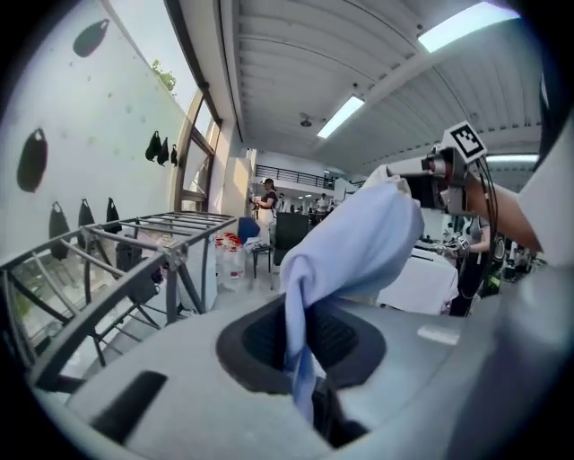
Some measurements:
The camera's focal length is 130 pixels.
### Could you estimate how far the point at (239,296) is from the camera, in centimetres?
roughly 137.4 cm

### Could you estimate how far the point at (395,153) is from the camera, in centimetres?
roughly 266.8 cm

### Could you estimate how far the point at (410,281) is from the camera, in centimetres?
roughly 92.3 cm

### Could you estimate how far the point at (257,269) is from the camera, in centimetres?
roughly 213.5 cm

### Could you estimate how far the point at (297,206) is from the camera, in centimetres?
roughly 533.8 cm

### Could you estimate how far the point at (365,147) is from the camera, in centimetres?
roughly 289.2 cm

